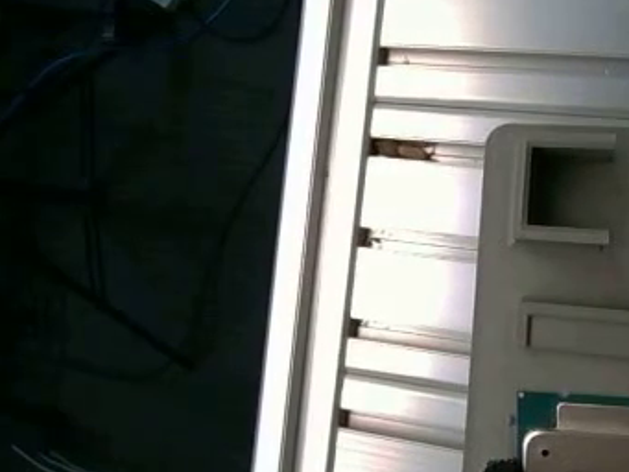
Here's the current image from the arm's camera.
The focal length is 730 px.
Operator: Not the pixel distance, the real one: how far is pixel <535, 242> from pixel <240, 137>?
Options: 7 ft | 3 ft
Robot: 3 ft
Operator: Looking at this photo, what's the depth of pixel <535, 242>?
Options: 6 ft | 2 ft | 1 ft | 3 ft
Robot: 1 ft
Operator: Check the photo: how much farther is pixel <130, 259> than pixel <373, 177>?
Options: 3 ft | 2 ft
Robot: 3 ft
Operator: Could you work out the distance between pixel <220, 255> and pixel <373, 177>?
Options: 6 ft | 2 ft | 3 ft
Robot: 3 ft
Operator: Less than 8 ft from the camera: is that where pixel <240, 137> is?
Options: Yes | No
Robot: Yes
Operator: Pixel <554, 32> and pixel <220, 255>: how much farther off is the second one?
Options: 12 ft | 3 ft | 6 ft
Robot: 3 ft
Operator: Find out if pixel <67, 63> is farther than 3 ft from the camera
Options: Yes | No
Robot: Yes
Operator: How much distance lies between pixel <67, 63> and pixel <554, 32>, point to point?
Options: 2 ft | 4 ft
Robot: 4 ft
